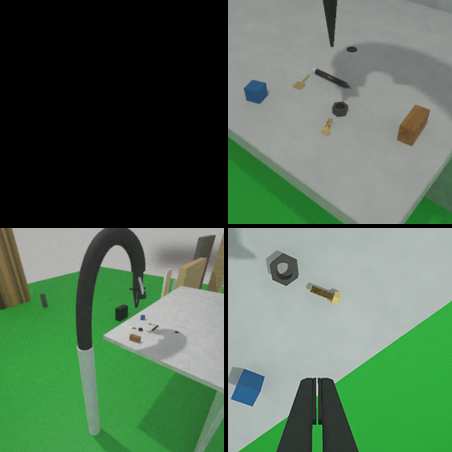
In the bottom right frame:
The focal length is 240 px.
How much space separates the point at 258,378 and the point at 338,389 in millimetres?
1164

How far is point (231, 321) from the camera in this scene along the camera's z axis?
272 millimetres

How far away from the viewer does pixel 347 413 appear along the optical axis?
1556 mm

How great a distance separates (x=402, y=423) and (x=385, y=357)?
1.829ft

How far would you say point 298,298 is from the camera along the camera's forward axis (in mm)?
264

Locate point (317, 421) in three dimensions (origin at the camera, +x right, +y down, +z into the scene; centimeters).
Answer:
(-14.9, 53.3, 157.9)

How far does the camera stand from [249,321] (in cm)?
27.3

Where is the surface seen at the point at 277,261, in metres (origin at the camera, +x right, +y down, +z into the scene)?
(-0.060, -0.075, 0.229)

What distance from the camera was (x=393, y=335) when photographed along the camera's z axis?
29.8 cm

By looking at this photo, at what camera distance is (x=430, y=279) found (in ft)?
0.87

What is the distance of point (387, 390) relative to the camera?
147.0cm

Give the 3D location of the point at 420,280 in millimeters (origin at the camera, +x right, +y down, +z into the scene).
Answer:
(85, -63, 265)

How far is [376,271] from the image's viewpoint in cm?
25.6

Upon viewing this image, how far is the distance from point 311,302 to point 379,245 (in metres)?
0.09

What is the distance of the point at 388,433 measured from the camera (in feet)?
5.52
